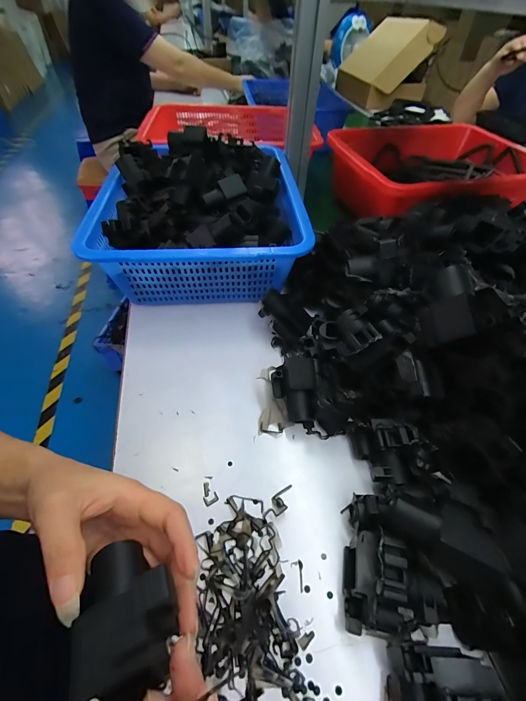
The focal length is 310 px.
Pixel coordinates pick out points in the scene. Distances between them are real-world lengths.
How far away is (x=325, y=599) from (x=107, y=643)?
18.5 cm

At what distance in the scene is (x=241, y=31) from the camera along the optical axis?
1.488 metres

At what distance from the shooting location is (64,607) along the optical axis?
162 mm

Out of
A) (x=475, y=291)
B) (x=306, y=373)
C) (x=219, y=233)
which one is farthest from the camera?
(x=219, y=233)

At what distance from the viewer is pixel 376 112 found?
1.287 meters

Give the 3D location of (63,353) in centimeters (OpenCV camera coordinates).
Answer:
(-89.0, 1.3, 138.6)

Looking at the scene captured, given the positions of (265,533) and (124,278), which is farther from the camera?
(124,278)

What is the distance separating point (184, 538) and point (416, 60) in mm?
1714

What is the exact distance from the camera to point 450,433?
0.903 ft

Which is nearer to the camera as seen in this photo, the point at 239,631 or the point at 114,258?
the point at 239,631

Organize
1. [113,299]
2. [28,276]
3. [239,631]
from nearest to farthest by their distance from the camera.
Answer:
[239,631]
[113,299]
[28,276]

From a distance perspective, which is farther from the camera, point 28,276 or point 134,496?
point 28,276

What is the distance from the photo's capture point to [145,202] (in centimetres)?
50.0

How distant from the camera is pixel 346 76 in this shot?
4.725 feet

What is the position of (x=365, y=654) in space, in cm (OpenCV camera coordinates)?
(8.0, 23.6, 24.1)

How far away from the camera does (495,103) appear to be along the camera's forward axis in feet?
3.594

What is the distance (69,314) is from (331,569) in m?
1.746

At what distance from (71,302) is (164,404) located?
158.1cm

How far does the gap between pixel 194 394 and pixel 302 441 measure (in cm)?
14.3

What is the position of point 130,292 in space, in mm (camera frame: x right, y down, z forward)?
(-190, -84, 446)

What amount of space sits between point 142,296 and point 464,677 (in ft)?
1.627

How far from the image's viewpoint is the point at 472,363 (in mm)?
288

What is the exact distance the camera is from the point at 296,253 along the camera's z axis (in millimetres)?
391
